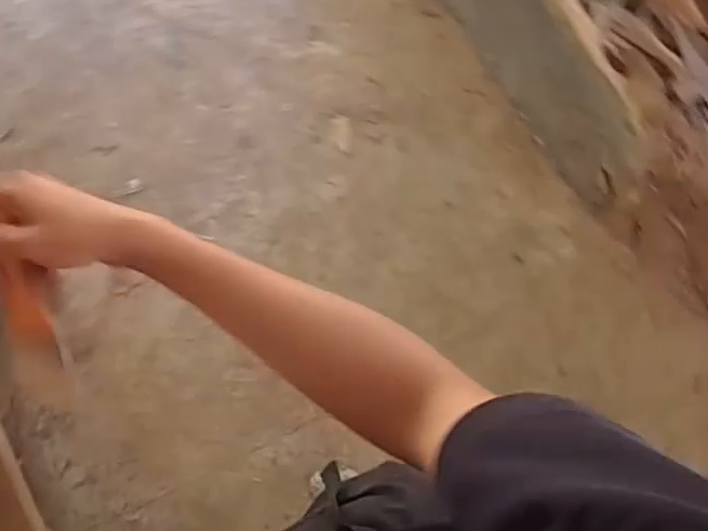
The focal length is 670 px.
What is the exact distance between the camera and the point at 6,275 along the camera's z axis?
488 mm

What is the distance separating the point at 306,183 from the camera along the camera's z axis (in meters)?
1.87

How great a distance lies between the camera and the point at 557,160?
190.4 centimetres

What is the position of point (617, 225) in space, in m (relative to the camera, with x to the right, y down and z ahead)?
(0.803, -0.105, 1.902)

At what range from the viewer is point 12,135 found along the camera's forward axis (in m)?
1.84

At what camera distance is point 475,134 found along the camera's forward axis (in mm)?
1978

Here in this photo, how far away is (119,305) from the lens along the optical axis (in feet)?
5.77

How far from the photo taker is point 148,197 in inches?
71.10

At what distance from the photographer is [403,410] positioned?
1.435 ft

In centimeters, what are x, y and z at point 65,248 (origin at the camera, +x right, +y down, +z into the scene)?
(-20.9, -1.0, 45.2)

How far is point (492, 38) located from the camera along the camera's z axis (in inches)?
72.68
